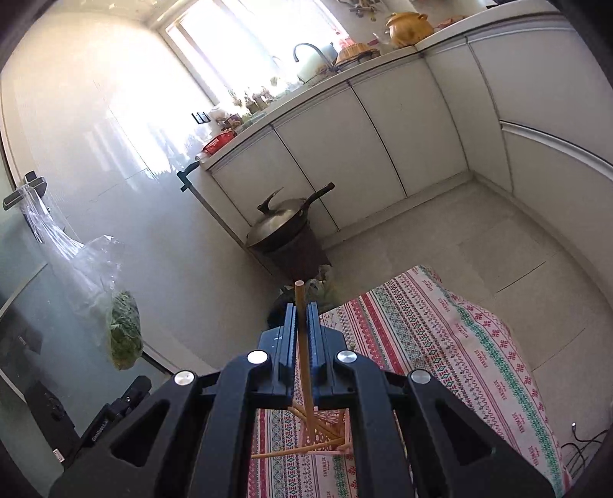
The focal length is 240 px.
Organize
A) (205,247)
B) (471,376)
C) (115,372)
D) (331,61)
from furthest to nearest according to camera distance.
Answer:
(331,61)
(205,247)
(115,372)
(471,376)

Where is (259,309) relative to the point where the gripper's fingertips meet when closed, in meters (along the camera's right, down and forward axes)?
(-0.192, 0.214, 0.890)

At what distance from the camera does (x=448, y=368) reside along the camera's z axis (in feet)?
1.004

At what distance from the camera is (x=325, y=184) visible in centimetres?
109.8

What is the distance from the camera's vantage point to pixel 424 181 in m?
1.042

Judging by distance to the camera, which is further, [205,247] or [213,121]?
[213,121]

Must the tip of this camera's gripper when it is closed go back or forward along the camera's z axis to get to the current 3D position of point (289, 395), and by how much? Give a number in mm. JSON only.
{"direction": "back", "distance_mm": 61}

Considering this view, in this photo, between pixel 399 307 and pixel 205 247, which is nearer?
pixel 399 307

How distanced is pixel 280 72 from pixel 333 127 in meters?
0.789

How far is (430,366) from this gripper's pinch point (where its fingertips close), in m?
0.337

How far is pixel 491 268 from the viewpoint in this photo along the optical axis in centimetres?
62.7

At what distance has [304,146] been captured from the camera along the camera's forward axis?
100.1 cm

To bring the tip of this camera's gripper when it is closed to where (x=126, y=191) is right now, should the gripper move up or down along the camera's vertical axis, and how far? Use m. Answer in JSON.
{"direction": "up", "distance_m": 0.238}

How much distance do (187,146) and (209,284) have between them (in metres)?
0.720

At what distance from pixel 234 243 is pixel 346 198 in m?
0.586

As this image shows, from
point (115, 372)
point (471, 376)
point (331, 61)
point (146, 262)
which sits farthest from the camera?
point (331, 61)

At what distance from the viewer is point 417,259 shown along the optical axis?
89.4 cm

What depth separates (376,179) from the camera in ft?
3.498

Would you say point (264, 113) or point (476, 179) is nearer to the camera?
point (476, 179)

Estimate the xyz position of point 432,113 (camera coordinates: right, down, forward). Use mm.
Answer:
(606, -654, 836)

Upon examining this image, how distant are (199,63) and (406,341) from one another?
2.076 meters

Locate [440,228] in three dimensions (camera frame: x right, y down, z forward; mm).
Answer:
(623, -114, 932)

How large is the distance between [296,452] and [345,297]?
0.775 m

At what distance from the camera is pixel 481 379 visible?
252 millimetres

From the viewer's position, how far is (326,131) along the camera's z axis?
95.6cm

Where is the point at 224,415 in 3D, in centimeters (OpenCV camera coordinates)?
(-2.2, 4.5, 5.2)

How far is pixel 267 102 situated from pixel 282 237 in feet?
3.559
